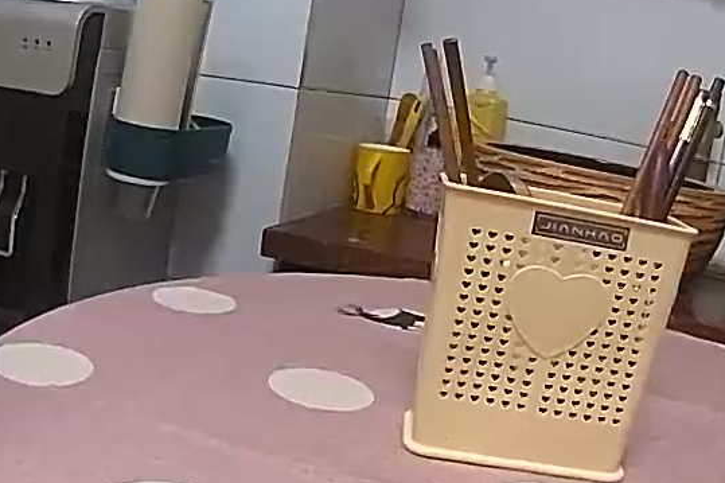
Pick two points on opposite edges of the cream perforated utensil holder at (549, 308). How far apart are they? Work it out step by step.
Actual size ≈ 13.0 cm
Edges: (427, 314), (654, 352)
Apparent size = √((654 - 427)² + (352 - 314)²) = 230 px
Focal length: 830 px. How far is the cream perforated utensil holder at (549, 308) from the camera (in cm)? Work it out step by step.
Depth = focal length · actual size / apparent size = 830 · 13.0 / 230 = 46.9 cm
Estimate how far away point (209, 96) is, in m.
1.112
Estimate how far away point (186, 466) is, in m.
0.405
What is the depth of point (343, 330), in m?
0.672
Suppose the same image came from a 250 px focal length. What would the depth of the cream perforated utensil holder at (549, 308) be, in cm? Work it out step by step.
Depth = focal length · actual size / apparent size = 250 · 13.0 / 230 = 14.1 cm
